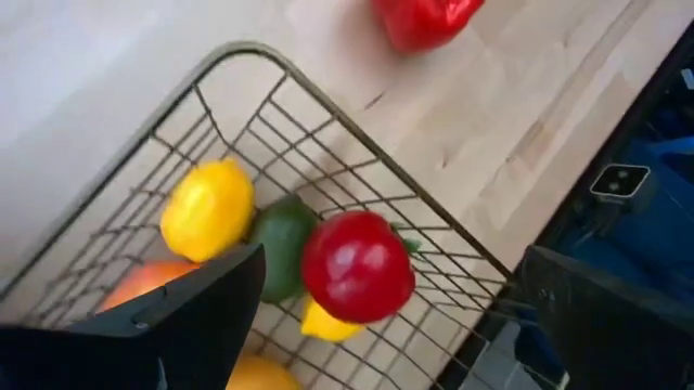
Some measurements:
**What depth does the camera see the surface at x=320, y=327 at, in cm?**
about 24.7 cm

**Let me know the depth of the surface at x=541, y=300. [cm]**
about 9.2 cm

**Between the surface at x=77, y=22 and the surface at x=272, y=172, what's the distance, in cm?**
about 15.0 cm

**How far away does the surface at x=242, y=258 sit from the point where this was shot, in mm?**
about 97 mm

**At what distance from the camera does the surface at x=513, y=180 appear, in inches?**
about 13.9 in

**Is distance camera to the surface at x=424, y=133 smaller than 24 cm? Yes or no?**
no

